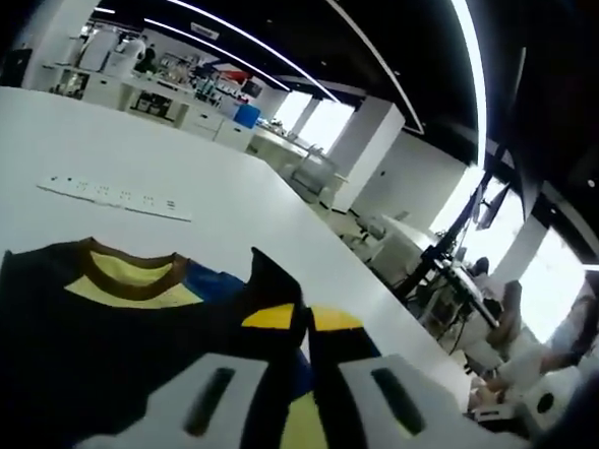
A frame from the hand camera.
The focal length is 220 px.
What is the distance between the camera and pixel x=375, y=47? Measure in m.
2.25 meters.
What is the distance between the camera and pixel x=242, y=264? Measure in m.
0.31 meters.
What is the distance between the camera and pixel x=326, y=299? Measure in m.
0.34 meters.
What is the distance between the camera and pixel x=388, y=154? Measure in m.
4.51 meters.
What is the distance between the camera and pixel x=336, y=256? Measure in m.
0.51 meters.
